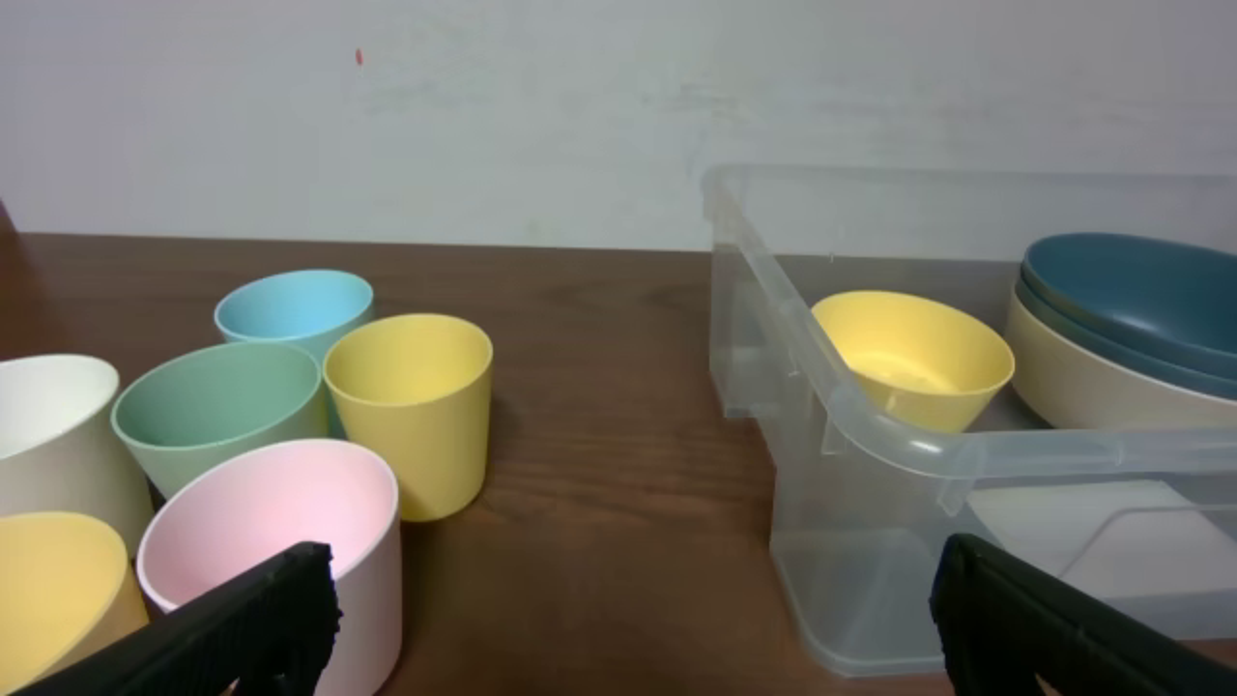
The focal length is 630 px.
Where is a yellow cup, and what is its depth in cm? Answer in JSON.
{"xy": [406, 368], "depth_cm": 33.2}
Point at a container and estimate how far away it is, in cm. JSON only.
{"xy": [891, 484], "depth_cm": 18.4}
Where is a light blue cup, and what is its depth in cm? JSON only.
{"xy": [298, 308], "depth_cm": 35.8}
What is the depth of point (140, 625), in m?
0.191
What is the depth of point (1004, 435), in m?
0.179
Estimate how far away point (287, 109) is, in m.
0.541
